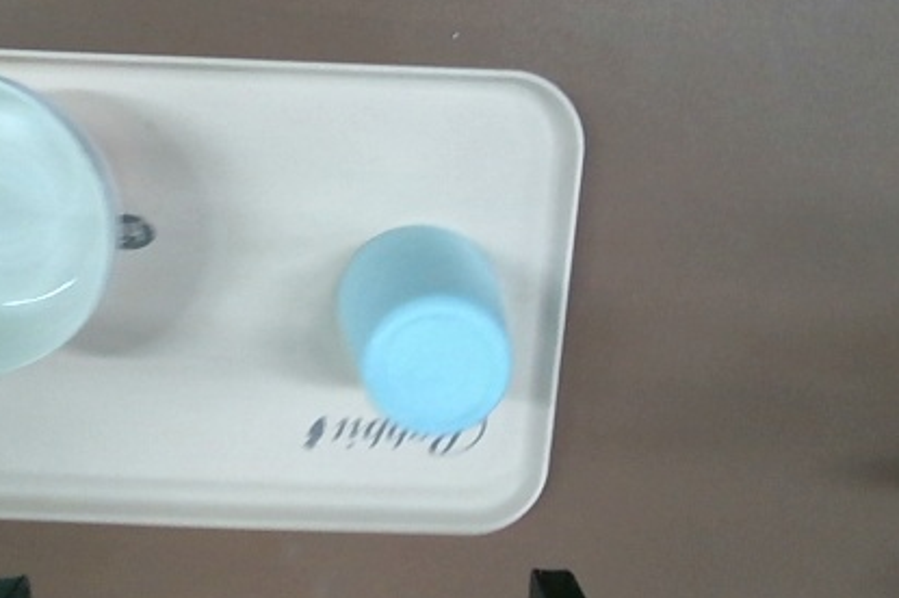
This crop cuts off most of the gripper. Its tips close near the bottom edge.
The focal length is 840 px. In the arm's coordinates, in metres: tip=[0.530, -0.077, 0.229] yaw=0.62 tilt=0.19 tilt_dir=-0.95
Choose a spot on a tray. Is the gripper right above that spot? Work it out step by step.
Tray: pixel (224, 447)
Going straight down, the gripper lands at: (314, 272)
Offset right in the picture: about -0.046 m
Offset up in the picture: about -0.086 m
Picture right, in the arm's axes = (cos(yaw), sin(yaw)) = (cos(0.62), sin(0.62)) = (0.814, 0.581)
Picture up, in the arm's axes = (-sin(yaw), cos(yaw)) = (-0.581, 0.814)
Move = offset right * picture right + offset up * picture up = -0.046 * (0.814, 0.581) + (-0.086) * (-0.581, 0.814) = (0.013, -0.097) m
New position = tip + move = (0.530, -0.077) + (0.013, -0.097) = (0.543, -0.174) m
Length of the move = sqrt(0.013^2 + (-0.097)^2) = 0.098 m
Lined up (within 0.02 m)? 0.098 >= 0.02, so no
